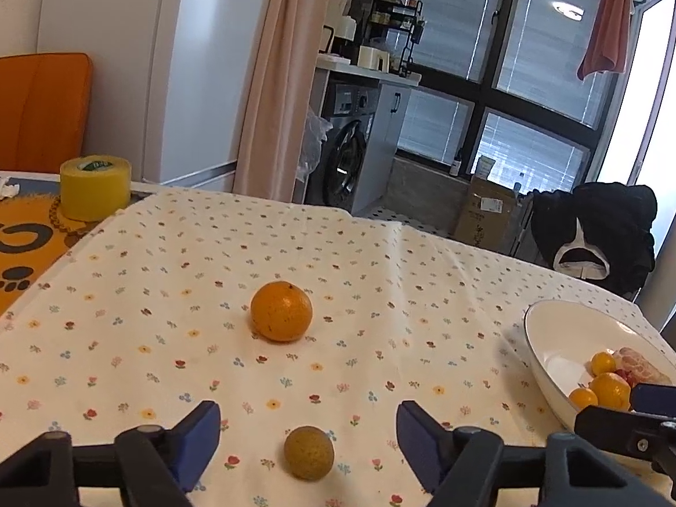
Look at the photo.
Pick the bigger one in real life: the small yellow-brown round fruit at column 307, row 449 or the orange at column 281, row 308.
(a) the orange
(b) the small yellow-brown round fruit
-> a
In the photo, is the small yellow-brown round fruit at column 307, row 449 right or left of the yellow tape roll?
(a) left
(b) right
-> b
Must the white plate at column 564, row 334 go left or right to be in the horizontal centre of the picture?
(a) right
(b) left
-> b
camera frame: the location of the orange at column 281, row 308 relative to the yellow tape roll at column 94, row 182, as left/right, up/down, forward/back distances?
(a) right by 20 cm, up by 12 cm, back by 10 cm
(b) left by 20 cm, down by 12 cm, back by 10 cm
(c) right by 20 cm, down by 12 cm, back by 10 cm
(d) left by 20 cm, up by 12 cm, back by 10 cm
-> c
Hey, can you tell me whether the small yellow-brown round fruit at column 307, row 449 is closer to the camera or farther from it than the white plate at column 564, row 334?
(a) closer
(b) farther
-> a
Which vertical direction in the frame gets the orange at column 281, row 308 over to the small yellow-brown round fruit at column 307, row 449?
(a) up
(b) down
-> b
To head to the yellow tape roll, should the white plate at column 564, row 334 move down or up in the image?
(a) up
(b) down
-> a
